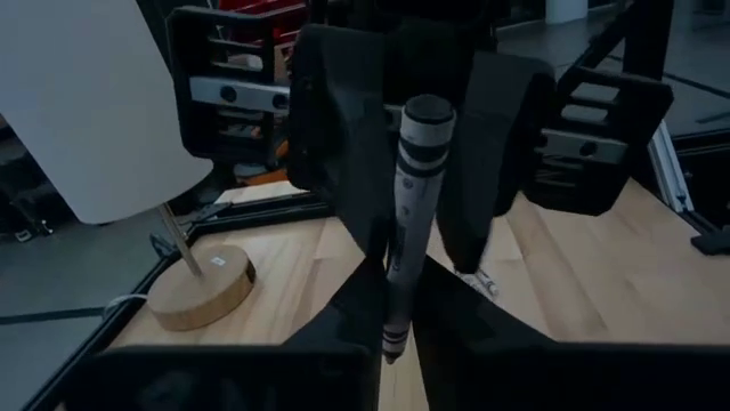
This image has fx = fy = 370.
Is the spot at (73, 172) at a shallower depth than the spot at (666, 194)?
Yes
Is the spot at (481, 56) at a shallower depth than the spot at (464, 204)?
No
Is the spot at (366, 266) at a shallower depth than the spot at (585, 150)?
Yes
